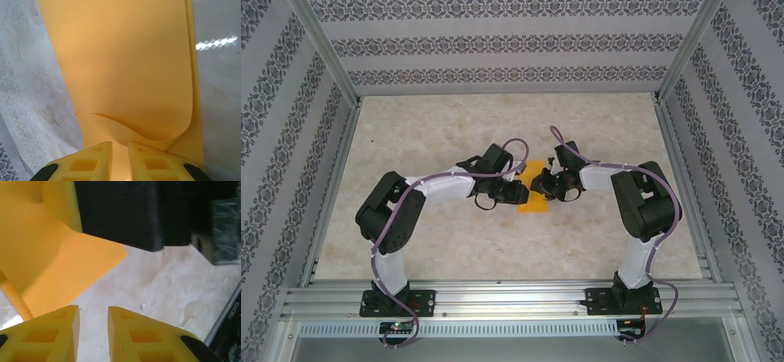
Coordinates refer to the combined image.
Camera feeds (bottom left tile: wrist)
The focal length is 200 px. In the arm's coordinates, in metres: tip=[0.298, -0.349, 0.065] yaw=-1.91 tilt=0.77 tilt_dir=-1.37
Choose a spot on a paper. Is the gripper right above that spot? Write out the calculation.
Paper: at (50, 256)
Spot straight below the gripper: (47, 289)
Error right in the picture ≈ 0.002 m
Error up in the picture ≈ 0.022 m
Picture right, in the arm's axes = (cos(yaw), sin(yaw)) = (cos(-1.91), sin(-1.91)) = (-0.333, -0.943)
Picture up, in the arm's axes = (-sin(yaw), cos(yaw)) = (0.943, -0.333)
Move = error right × picture right + error up × picture up = 0.002 × (-0.333, -0.943) + 0.022 × (0.943, -0.333) = (0.020, -0.009) m
Target = tip + move = (0.298, -0.349) + (0.020, -0.009) = (0.318, -0.358) m
Distance to move = √(0.020² + (-0.009)²) = 0.022 m
Lined up (within 0.02 m)? 0.022 ≥ 0.02, so no
